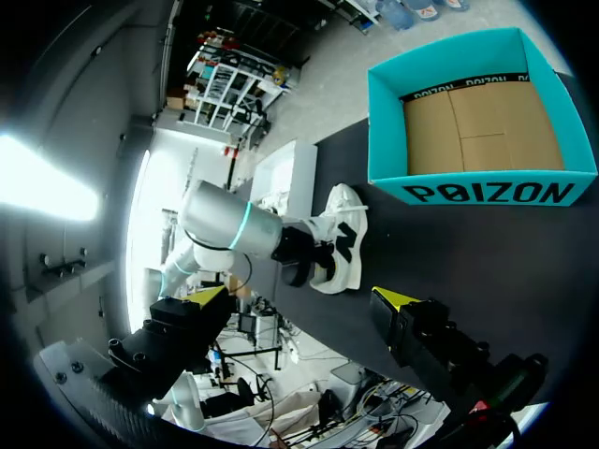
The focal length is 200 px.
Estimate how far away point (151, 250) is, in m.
3.694
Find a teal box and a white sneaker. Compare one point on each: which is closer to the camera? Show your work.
Teal box: at (413, 79), depth ≈ 31.2 cm
White sneaker: at (342, 226), depth ≈ 47.4 cm
Comparison: 31.2 < 47.4
Closer to the camera: teal box
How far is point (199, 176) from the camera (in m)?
4.468
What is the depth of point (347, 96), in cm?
178.3
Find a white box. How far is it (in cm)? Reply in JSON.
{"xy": [284, 177], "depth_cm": 89.3}
